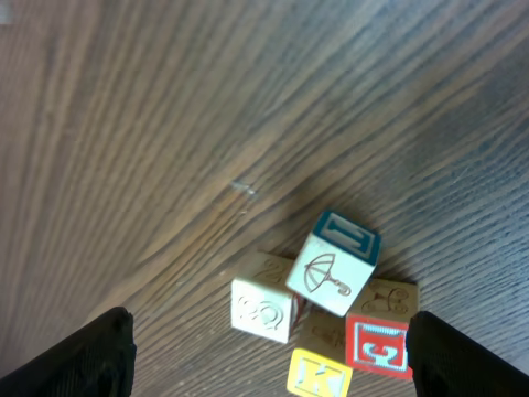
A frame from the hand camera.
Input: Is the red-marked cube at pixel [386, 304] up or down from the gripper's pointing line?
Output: Down.
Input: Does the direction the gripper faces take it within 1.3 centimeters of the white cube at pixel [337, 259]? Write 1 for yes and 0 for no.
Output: 0
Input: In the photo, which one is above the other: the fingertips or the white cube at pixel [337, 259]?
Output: The white cube at pixel [337, 259].
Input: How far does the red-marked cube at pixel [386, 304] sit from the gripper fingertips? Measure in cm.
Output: 8 centimeters.
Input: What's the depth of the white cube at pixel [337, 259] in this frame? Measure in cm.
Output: 15 centimeters.
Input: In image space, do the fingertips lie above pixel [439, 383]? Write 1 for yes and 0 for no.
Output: 1.
